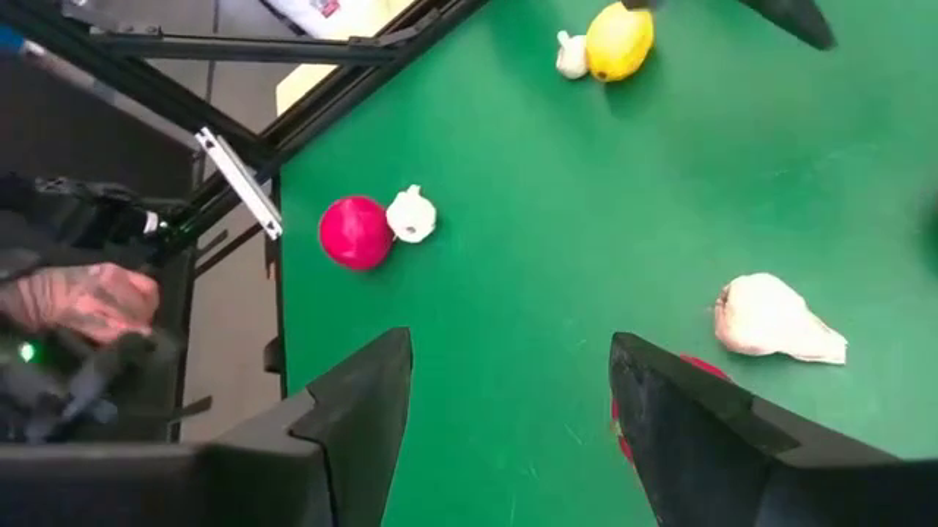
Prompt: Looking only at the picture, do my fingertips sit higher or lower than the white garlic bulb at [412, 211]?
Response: Lower

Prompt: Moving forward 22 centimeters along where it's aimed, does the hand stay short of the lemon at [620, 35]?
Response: Yes

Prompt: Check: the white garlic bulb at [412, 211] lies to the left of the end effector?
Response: Yes

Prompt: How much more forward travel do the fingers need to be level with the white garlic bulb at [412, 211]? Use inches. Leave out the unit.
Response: 12.4

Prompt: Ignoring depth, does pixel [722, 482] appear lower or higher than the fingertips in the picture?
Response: Lower

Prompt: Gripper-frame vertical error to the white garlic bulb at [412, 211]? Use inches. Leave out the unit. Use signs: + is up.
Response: -1.8

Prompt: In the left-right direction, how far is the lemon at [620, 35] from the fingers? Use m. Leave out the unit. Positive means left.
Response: -0.103

